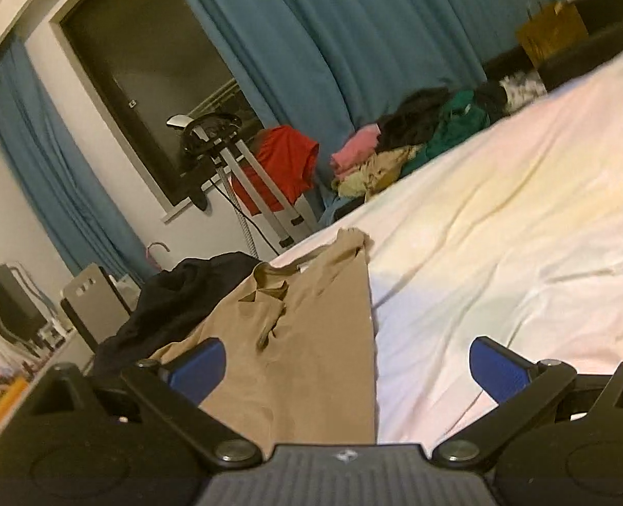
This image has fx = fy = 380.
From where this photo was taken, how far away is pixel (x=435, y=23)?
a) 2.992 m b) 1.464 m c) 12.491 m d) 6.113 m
b
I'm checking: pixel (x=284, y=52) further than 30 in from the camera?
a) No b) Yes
b
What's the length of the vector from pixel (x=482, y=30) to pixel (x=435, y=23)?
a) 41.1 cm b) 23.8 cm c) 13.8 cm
b
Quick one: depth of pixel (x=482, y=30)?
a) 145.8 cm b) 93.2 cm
a
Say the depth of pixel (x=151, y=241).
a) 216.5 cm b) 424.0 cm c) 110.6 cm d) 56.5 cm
a
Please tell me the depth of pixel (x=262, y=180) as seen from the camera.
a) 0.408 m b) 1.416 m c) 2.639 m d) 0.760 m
b
